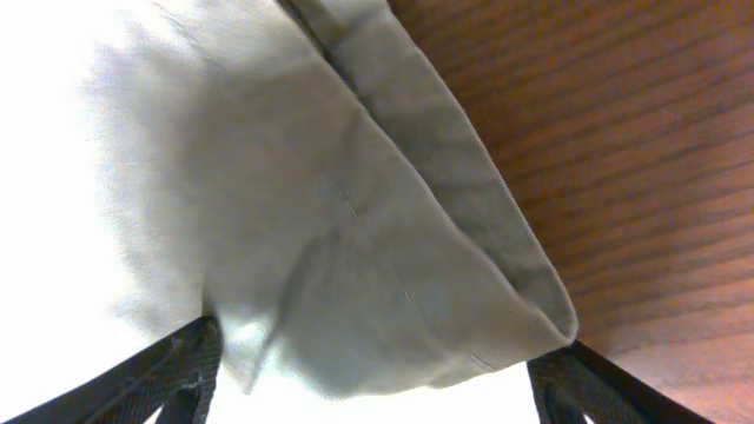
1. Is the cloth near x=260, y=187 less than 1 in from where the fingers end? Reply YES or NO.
NO
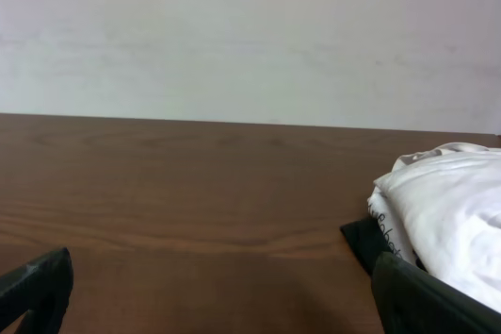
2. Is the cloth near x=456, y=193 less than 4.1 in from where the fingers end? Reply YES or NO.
NO
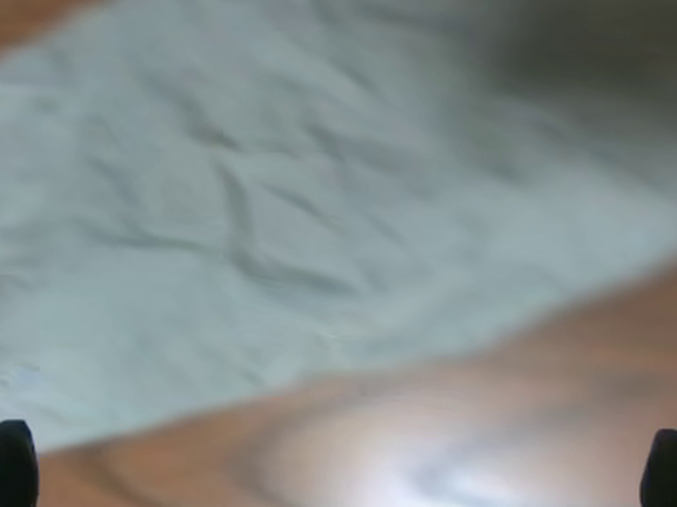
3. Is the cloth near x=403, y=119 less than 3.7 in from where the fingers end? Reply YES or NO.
NO
